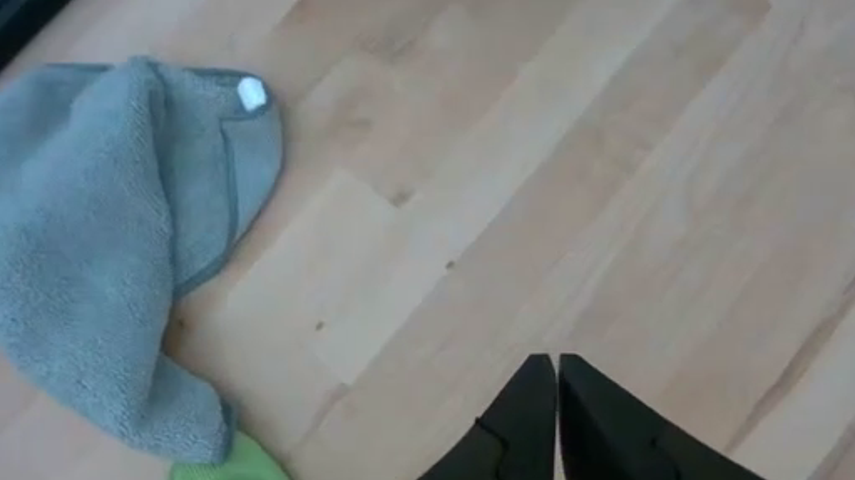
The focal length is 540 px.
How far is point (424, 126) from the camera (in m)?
0.334
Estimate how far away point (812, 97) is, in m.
0.331
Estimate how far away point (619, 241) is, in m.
0.324
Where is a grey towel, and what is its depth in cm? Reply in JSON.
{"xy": [102, 233], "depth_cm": 29.0}
